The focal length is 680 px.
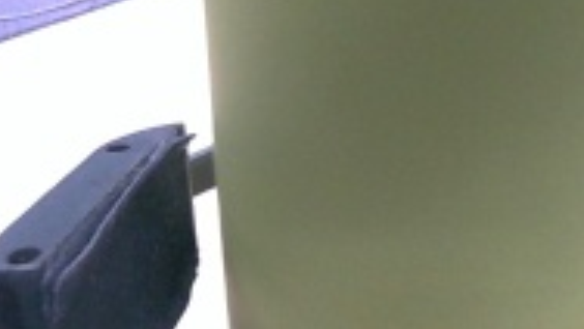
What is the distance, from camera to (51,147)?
0.960 feet

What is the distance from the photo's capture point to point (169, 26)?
36.0 cm

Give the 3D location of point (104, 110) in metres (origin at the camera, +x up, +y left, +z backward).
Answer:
(0.024, 0.080, -0.310)

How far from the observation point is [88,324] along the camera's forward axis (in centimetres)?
7.6

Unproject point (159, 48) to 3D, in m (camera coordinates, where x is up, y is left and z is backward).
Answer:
(0.058, 0.064, -0.344)

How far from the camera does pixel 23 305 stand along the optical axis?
0.227ft

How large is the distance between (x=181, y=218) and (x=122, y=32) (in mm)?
278

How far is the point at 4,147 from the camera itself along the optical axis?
0.964ft

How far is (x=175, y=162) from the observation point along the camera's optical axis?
0.09m

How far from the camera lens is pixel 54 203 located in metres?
0.08

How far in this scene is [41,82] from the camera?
0.33m

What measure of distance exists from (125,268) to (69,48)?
11.24 inches

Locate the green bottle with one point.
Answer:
(520, 91)

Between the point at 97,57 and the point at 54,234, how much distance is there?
11.04 inches
